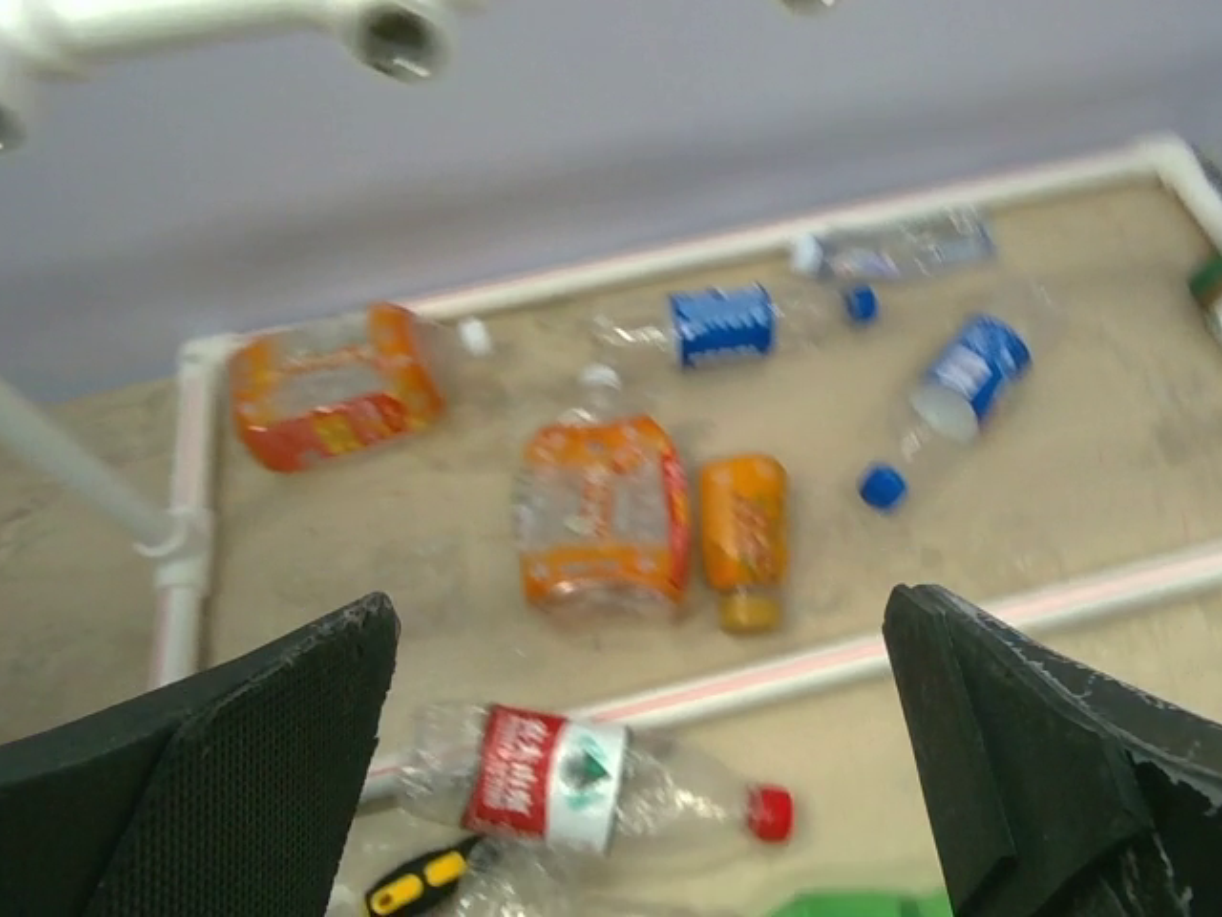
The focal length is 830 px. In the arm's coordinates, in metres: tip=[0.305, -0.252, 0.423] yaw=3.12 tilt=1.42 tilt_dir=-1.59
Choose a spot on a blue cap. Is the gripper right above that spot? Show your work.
Blue cap: at (881, 488)
Where the gripper would land: (710, 876)
Offset right in the picture ~ 0.123 m
Offset up in the picture ~ 0.237 m
Picture right, in the arm's axes = (cos(yaw), sin(yaw)) = (cos(3.12), sin(3.12)) = (-1.000, 0.022)
Picture up, in the arm's axes = (-sin(yaw), cos(yaw)) = (-0.022, -1.000)
Move = offset right * picture right + offset up * picture up = 0.123 * (-1.000, 0.022) + 0.237 * (-0.022, -1.000) = (-0.128, -0.234) m
New position = tip + move = (0.305, -0.252) + (-0.128, -0.234) = (0.177, -0.486) m
Length of the move = sqrt((-0.128)**2 + (-0.234)**2) = 0.267 m
Lined up (within 0.02 m)? 0.267 >= 0.02, so no
